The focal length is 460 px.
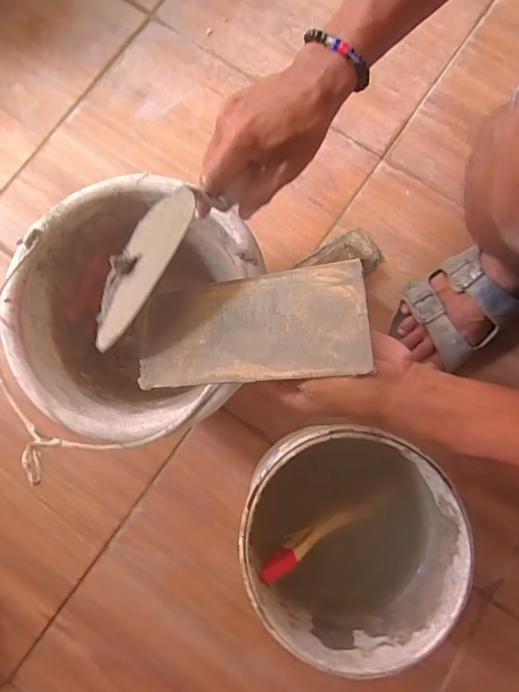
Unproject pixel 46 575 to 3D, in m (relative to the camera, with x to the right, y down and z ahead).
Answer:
(-0.243, 0.258, 0.527)

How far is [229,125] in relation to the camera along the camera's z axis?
1.132 feet

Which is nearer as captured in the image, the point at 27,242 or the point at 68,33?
the point at 27,242

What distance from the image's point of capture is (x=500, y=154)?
230 mm

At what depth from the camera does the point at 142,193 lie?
1.483 feet

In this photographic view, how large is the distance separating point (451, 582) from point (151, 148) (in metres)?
0.599

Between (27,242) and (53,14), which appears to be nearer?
(27,242)

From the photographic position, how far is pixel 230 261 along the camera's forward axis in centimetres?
47.5

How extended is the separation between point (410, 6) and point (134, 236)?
27.4 centimetres

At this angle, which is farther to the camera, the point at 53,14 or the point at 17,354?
the point at 53,14

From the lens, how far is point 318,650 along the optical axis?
37.0 cm

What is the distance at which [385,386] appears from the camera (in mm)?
306

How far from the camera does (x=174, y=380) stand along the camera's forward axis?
329mm

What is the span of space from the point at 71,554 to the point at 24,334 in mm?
271

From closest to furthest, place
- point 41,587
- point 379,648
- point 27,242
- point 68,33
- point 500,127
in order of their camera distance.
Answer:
point 500,127 → point 379,648 → point 27,242 → point 41,587 → point 68,33

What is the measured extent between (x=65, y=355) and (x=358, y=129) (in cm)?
47.3

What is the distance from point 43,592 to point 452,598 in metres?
0.432

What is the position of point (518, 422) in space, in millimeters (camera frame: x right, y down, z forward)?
(167, 48, 298)

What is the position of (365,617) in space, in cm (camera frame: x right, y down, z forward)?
(9.8, 25.0, 43.5)

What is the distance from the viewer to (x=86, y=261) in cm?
49.9

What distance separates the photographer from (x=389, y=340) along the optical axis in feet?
1.099

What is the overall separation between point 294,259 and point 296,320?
280 mm

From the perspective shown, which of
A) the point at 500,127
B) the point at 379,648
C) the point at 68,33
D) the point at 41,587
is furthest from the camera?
the point at 68,33
